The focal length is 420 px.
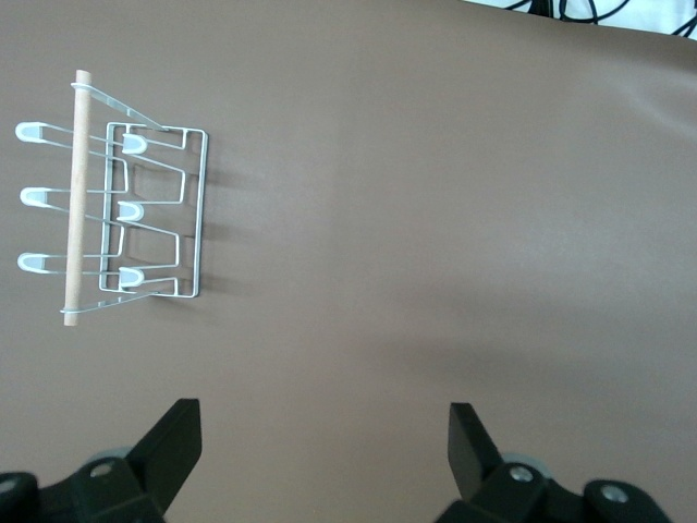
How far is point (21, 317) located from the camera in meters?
0.589

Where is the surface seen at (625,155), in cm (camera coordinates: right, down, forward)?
(38.0, -15.4, 58.0)

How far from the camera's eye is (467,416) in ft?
0.446

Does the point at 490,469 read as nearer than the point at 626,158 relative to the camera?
Yes

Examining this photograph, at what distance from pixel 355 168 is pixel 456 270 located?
200 mm

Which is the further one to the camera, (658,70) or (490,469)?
(658,70)

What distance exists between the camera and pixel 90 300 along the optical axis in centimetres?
58.6

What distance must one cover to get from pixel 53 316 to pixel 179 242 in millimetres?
208

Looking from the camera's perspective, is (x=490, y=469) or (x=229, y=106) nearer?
(x=490, y=469)

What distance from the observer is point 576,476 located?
2.004ft

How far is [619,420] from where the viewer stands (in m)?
0.605

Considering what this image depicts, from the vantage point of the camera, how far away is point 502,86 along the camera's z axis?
0.573 metres

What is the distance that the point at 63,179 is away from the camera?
0.578 metres

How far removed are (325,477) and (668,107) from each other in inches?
27.87

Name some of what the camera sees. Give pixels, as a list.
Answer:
- rack (143, 213)

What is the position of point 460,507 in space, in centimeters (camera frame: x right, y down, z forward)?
(2.2, 4.9, 8.6)

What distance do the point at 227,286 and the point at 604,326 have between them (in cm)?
53.8

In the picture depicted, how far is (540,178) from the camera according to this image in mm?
582
